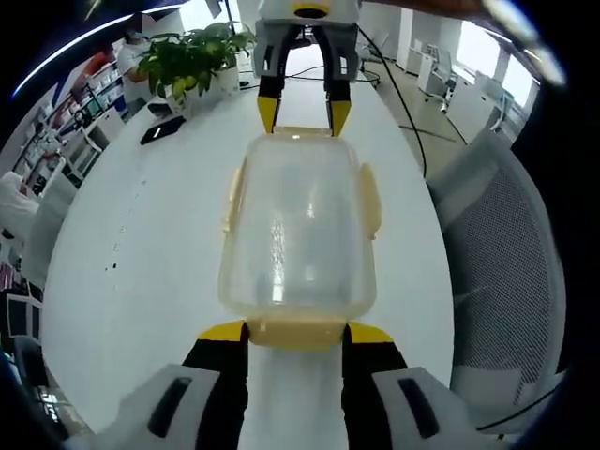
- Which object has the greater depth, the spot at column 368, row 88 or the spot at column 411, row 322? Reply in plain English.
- The spot at column 368, row 88 is the more distant one.
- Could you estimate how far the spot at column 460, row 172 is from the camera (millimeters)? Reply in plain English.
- About 240mm from the camera.
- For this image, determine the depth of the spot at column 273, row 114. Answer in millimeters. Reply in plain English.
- 172mm from the camera.
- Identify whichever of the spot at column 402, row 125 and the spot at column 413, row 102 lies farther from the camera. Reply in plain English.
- That's the spot at column 413, row 102.
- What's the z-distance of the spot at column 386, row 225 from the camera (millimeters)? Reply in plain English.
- 272mm.
